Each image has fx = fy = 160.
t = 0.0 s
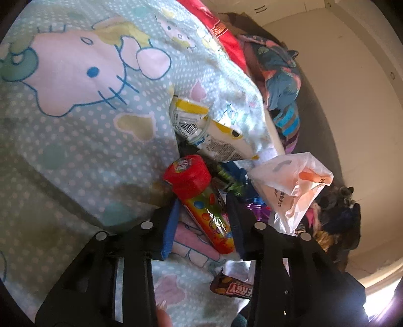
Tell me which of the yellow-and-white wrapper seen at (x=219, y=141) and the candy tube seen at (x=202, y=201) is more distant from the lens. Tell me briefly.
Farther: the yellow-and-white wrapper
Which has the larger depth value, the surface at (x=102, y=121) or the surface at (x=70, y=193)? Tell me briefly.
The surface at (x=102, y=121), it's more distant.
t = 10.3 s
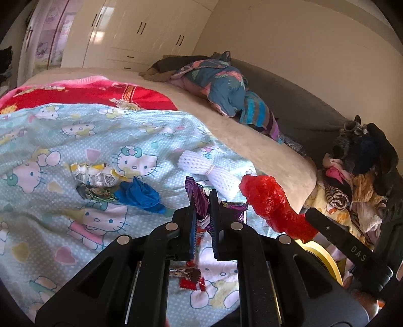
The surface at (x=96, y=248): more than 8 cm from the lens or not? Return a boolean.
True
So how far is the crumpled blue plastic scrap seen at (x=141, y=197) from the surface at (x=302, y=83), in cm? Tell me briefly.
200.8 cm or so.
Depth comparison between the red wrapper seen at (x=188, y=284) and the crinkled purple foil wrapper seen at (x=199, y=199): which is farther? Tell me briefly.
It would be the red wrapper.
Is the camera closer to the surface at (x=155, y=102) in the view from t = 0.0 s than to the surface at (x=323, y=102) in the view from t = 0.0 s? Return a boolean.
True
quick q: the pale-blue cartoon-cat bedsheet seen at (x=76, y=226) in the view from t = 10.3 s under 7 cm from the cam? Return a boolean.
False
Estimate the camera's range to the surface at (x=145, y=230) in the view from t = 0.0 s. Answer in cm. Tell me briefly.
About 7.2 cm.
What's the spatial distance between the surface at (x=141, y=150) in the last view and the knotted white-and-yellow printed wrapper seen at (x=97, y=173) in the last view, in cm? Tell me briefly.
About 13.7 cm apart.
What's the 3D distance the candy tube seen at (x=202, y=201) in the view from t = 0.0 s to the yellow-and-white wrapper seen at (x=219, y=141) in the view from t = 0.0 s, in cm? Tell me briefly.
approx 7.1 cm
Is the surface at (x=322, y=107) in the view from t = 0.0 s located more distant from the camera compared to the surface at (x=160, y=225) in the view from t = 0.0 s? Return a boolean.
True
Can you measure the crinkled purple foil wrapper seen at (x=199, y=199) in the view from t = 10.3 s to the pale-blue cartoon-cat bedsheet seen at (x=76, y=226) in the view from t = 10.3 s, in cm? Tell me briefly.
I'd say 17.6 cm.
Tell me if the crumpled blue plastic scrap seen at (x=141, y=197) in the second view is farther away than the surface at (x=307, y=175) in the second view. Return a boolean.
False
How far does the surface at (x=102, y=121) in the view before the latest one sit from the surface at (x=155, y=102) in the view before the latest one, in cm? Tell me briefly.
4.0 cm
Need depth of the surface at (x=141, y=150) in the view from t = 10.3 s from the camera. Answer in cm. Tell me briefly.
33.5 cm.
